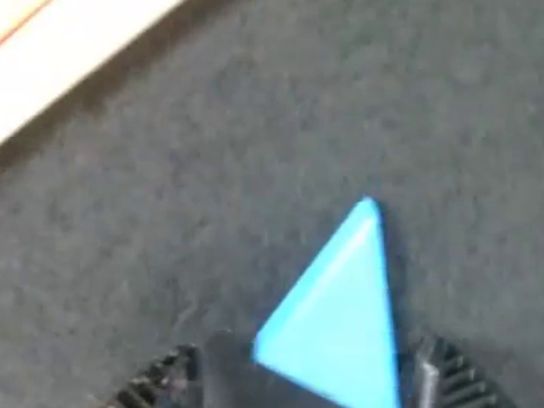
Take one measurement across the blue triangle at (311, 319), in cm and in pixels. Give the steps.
Actual size ≈ 2.5 cm
Endpoints: (265, 323), (392, 314)
Size in pixels = √((392 − 265)² + (323 − 314)²) = 127 px
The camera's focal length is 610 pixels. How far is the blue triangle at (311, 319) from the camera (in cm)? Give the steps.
Distance from the camera = focal length × actual size ÷ size in pixels = 610 × 2.5 ÷ 127 = 12.0 cm
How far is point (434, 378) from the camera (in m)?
0.109
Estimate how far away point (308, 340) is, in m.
0.118
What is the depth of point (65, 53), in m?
0.099
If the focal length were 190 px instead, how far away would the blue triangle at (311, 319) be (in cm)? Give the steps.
Distance from the camera = focal length × actual size ÷ size in pixels = 190 × 2.5 ÷ 127 = 3.7 cm
